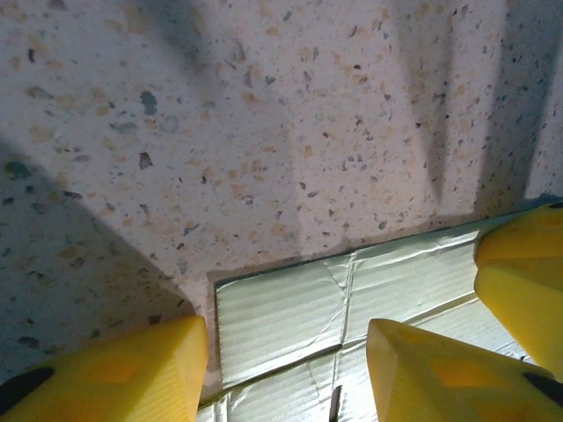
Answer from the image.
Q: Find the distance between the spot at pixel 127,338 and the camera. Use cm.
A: around 8 cm
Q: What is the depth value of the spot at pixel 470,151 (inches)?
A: around 5 in
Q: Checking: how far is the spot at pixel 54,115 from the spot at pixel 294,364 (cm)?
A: around 10 cm
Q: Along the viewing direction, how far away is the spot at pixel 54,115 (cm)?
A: around 6 cm
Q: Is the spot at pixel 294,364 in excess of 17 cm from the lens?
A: no
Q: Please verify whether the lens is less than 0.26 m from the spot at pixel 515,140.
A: yes
